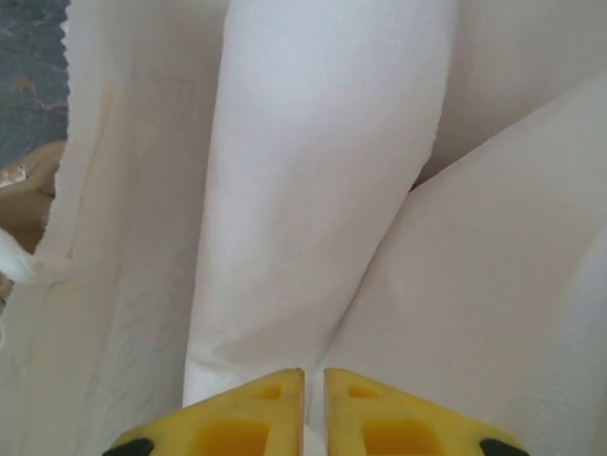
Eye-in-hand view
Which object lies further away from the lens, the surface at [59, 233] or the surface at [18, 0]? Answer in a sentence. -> Between the surface at [59, 233] and the surface at [18, 0], the more distant from the lens is the surface at [18, 0].
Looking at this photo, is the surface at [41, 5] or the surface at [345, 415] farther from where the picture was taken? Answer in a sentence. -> Of the surface at [41, 5] and the surface at [345, 415], the one sitting further away is the surface at [41, 5].
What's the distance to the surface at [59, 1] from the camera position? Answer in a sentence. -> The z-distance from the camera to the surface at [59, 1] is 37.8 centimetres.
